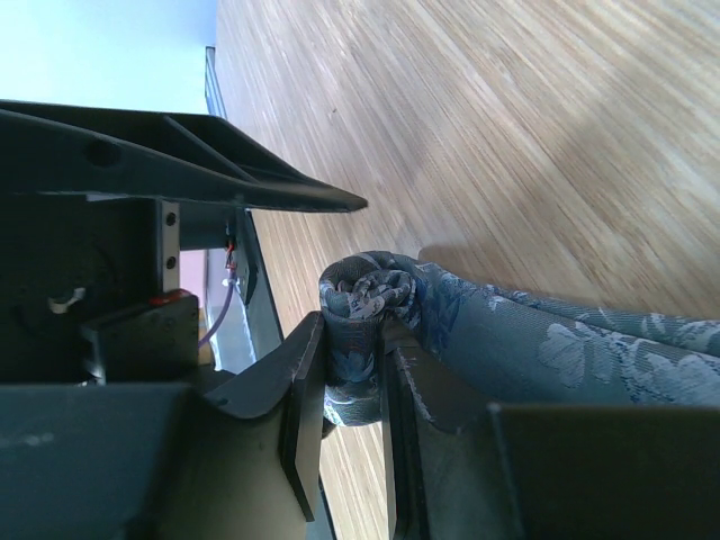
distance from camera to the spot at (91, 216)?
A: 16 centimetres B: 10 centimetres
A
Which one is farther, camera-wise: the spot at (558, 422) or the spot at (42, 72)?
A: the spot at (42, 72) B: the spot at (558, 422)
A
Roughly how far is the spot at (500, 363) from the spot at (558, 422) in the actual scene?
A: 33 centimetres B: 17 centimetres C: 4 centimetres D: 8 centimetres
D
Distance of the spot at (289, 492) relative to the spot at (344, 272)?
A: 3 centimetres B: 5 centimetres C: 14 centimetres D: 8 centimetres
D
Let me know the depth of the spot at (344, 272).
A: 49 centimetres B: 15 centimetres C: 27 centimetres D: 88 centimetres
B
